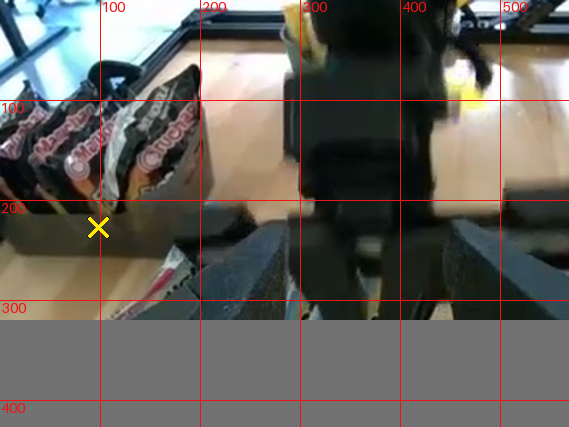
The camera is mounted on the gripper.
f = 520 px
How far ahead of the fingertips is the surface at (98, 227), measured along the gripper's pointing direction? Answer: About 307 mm.
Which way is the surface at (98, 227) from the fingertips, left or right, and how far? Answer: 203 mm left.
